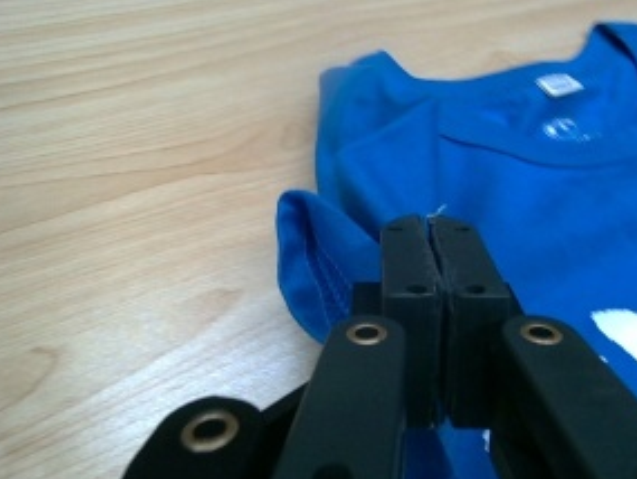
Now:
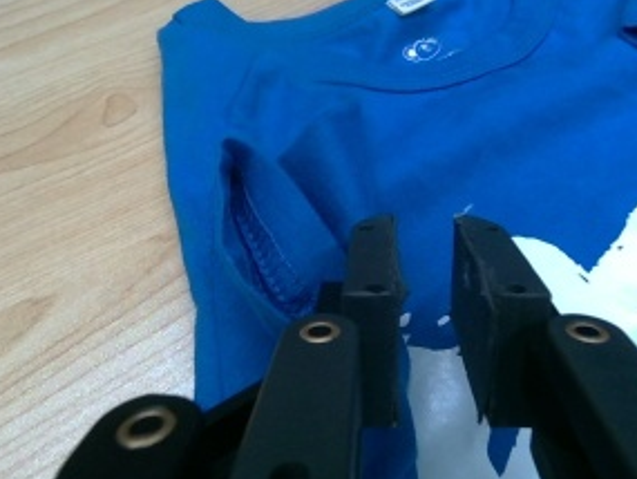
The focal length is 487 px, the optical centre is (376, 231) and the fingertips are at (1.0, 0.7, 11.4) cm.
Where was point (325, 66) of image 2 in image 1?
[477, 129]
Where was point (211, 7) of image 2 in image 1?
[381, 59]
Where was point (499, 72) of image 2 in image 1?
[632, 161]
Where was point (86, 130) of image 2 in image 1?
[267, 150]
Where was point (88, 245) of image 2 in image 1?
[270, 251]
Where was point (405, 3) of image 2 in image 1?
[555, 86]
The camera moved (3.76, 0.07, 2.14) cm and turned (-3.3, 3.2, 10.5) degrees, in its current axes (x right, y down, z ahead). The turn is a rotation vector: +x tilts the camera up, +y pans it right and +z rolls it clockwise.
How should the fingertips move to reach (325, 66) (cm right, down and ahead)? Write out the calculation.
In image 1: (477, 129)
Lens distortion: small
Corrected for the turn = (477, 129) rotated by (3.3, -3.2, -10.5) degrees = (427, 86)
Disparity in x = 427 - 325 = 102 px
Pixels from centre = 427 - 376 = 51 px
Depth = (focal length * move right - pixels from centre * move ahead) / disparity = (487 * 3.76 - 51 * 2.14) / 102 = (1831.12 - 109.14) / 102 = 1721.98 / 102 = 16.9 cm
Right of the camera = (x - centre x) * depth / focal length = (325 - 376) * 16.9 / 487 = -1.8 cm
Down from the camera = (y - centre y) * depth / focal length = (66 - 231) * 16.9 / 487 = -5.7 cm
From the fingertips = (right, down, depth) - fingertips = (-1.8, -5.7, 16.9) - (1.0, 0.7, 11.4) = (-2.8, -6.4, 5.5) cm
Between the fingers? no
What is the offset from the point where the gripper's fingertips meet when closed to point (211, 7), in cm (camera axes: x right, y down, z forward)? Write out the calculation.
In image 1: (381, 59)
Lens distortion: small
Corrected for the turn = (381, 59) rotated by (3.3, -3.2, -10.5) degrees = (319, 31)
Disparity in x = 319 - 211 = 108 px
Pixels from centre = 319 - 376 = -57 px
Depth = (focal length * move right - pixels from centre * move ahead) / disparity = (487 * 3.76 - (-57) * 2.14) / 108 = (1831.12 - (-121.98)) / 108 = 1953.1 / 108 = 18.1 cm
Right of the camera = (x - centre x) * depth / focal length = (211 - 376) * 18.1 / 487 = -6.1 cm
Down from the camera = (y - centre y) * depth / focal length = (7 - 231) * 18.1 / 487 = -8.3 cm
From the fingertips = (right, down, depth) - fingertips = (-6.1, -8.3, 18.1) - (1.0, 0.7, 11.4) = (-7.1, -9.0, 6.7) cm
Between the fingers? no
